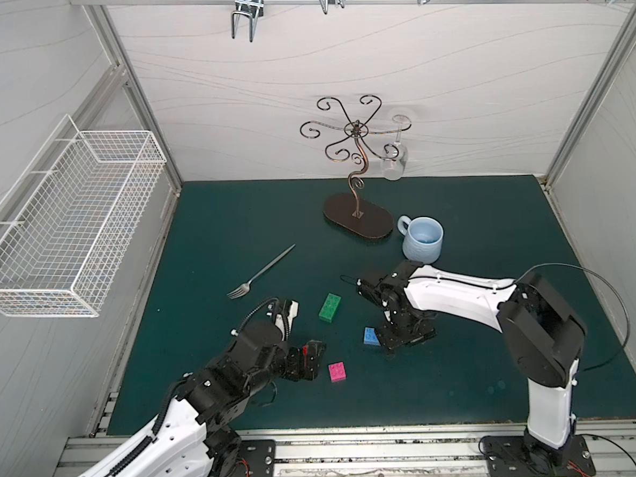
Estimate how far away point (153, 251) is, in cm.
112.6
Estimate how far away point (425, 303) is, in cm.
64.4
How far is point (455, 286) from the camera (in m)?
0.60
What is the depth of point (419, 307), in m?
0.66
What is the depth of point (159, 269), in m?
1.03
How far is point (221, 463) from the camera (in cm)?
64.5
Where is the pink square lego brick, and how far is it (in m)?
(337, 371), 0.849 m
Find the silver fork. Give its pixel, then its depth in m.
(241, 292), 0.975 m
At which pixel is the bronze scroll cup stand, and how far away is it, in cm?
(351, 215), 113.1 cm
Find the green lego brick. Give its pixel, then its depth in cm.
(328, 312), 94.3 cm
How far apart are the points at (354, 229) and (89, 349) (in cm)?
68.4
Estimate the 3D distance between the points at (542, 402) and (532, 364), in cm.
12.7
